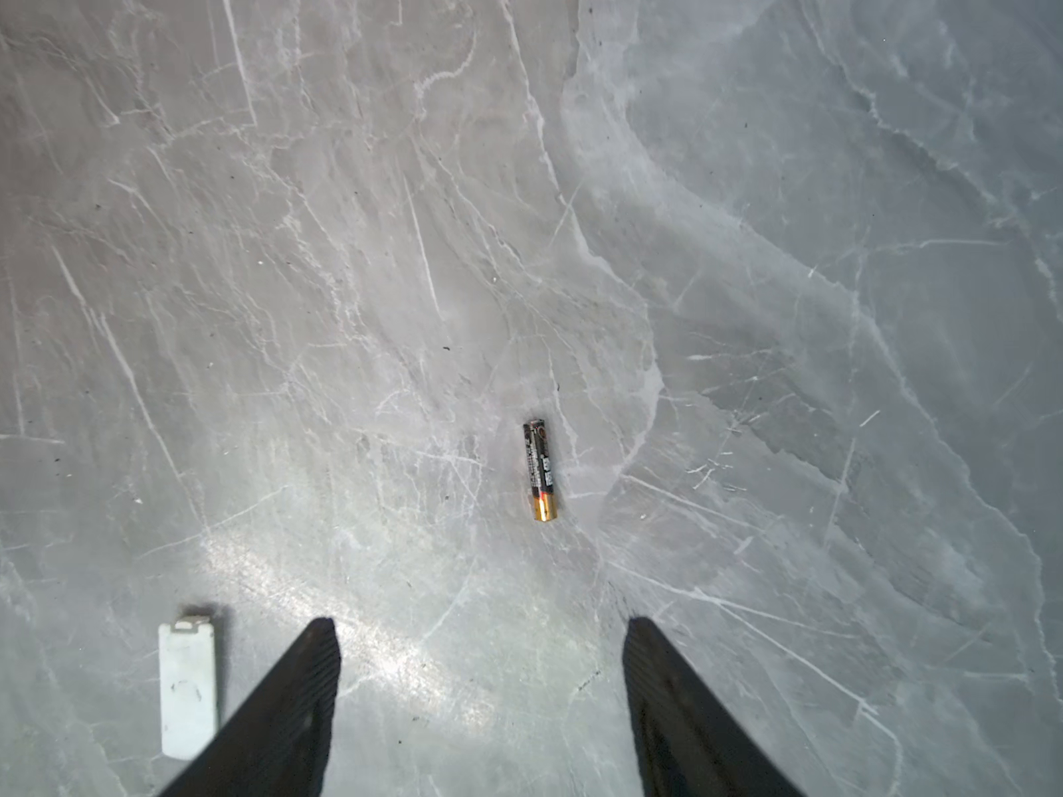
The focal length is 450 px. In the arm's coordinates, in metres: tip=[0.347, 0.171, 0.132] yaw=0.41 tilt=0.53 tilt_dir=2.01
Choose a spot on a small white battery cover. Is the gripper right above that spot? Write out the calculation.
Small white battery cover: pixel (187, 637)
Where the gripper would land: (488, 514)
Gap right in the picture ≈ -0.137 m
Gap up in the picture ≈ -0.050 m
Picture right, in the arm's axes = (cos(yaw), sin(yaw)) = (cos(0.41), sin(0.41)) = (0.917, 0.399)
Picture up, in the arm's axes = (-sin(yaw), cos(yaw)) = (-0.399, 0.917)
Move = gap right * picture right + gap up * picture up = -0.137 * (0.917, 0.399) + (-0.050) * (-0.399, 0.917) = (-0.106, -0.101) m
Target = tip + move = (0.347, 0.171) + (-0.106, -0.101) = (0.241, 0.070) m
Distance to move = sqrt((-0.106)^2 + (-0.101)^2) = 0.146 m
Lined up (within 0.02 m)? 0.146 >= 0.02, so no
